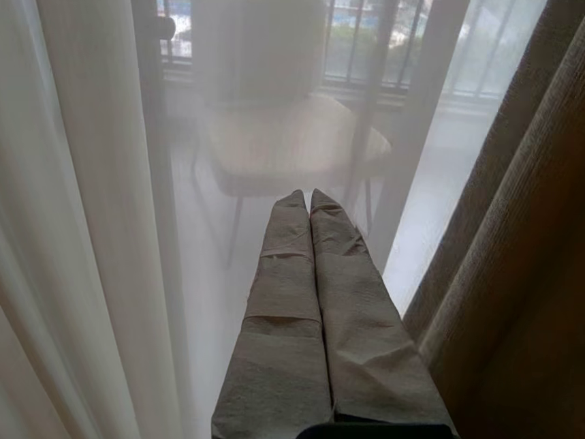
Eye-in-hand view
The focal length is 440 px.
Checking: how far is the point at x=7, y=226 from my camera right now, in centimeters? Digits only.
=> 41.3
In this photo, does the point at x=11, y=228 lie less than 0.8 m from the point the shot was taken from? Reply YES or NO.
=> YES.
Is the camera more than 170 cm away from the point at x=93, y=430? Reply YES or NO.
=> NO.
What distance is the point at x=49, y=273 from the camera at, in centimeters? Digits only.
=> 46.4
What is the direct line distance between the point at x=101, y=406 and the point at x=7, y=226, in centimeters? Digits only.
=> 36.7
